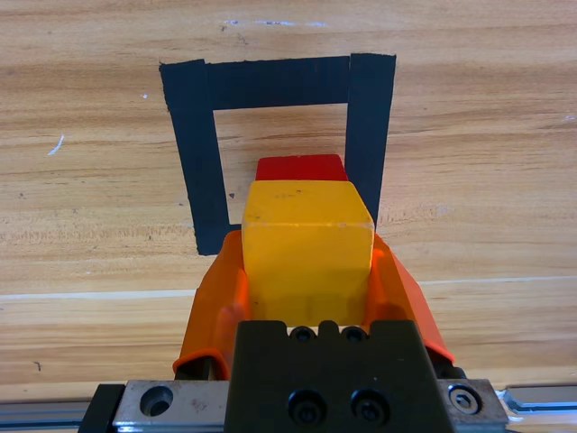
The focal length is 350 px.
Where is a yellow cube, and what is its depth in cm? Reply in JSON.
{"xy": [307, 229], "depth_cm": 11.1}
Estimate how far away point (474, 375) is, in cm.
27.3
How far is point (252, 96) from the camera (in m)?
0.161
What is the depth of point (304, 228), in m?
0.111
